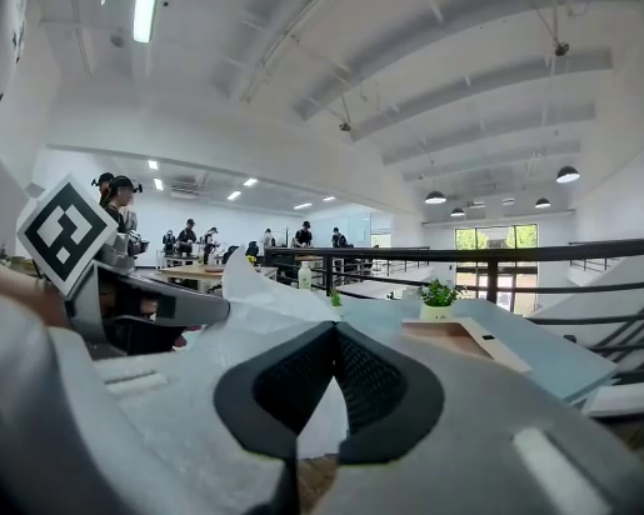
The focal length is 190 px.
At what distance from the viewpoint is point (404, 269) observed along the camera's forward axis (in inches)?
224.30

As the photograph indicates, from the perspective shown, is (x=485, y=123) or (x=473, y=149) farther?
(x=473, y=149)

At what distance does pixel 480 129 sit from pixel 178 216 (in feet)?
29.768

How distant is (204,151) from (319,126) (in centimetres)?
231.9

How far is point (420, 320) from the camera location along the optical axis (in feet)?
1.756

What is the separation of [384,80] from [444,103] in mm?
1152

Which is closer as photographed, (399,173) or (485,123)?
(485,123)

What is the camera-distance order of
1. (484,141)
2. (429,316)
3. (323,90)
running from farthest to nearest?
(484,141) > (323,90) > (429,316)

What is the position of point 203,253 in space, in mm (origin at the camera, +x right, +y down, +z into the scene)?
(-1633, -31, 2423)

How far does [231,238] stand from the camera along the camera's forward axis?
6.067 meters

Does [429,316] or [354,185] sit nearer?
[429,316]

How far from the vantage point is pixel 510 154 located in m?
2.995

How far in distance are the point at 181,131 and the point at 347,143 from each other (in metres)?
3.372

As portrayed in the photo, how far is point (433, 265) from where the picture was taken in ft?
20.589

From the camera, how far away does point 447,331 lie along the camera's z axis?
0.501m

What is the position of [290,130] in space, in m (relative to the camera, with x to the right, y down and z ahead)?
(-0.681, -2.532, 3.315)

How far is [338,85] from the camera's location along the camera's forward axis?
2.299 meters

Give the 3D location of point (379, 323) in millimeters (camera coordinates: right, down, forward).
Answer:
(209, 247, 673)

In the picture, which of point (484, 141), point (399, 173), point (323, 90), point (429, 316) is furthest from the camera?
point (399, 173)

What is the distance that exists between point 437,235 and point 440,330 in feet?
19.741

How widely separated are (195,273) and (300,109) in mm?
3308

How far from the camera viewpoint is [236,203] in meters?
6.166

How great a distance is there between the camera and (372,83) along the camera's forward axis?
90.29 inches
